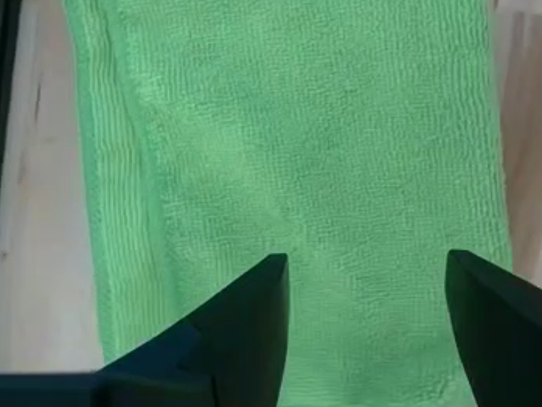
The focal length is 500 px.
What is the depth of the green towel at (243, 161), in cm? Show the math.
Real size: about 15.5 cm
Opposite edges: (84, 175), (499, 141)
Apparent size = sqrt((499 - 84)^2 + (175 - 141)^2) = 416 px
Distance from the camera = focal length * real size / apparent size = 500 * 15.5 / 416 = 18.6 cm
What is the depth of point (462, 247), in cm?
18.3
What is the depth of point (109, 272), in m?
0.195
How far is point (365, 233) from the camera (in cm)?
18.9
